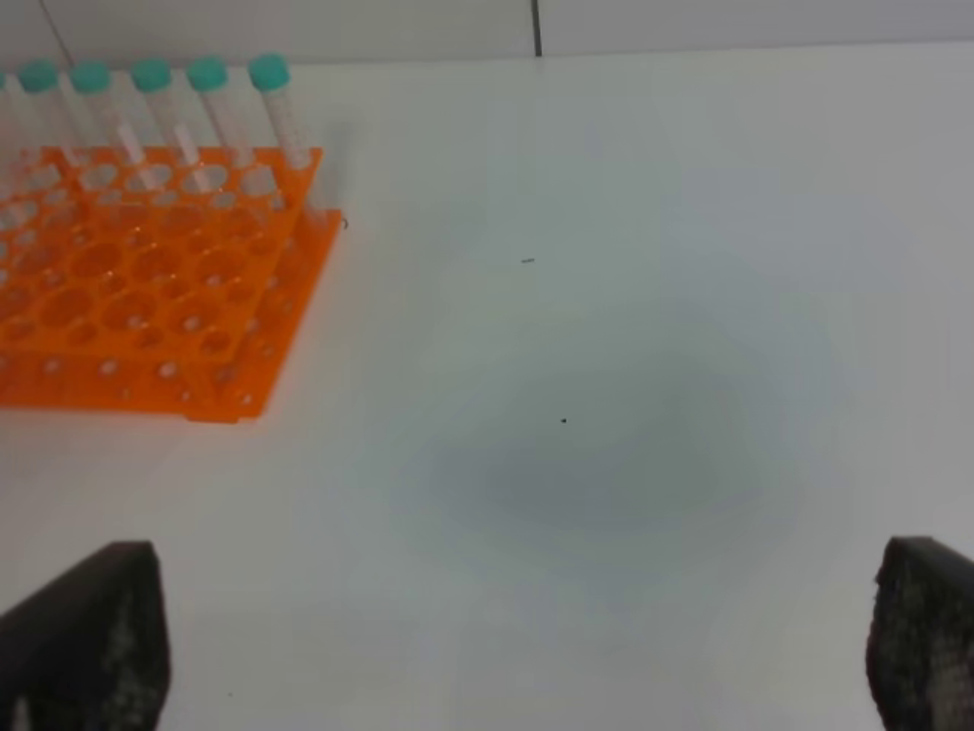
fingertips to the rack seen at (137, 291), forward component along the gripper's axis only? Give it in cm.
37.4

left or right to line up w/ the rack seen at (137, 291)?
left

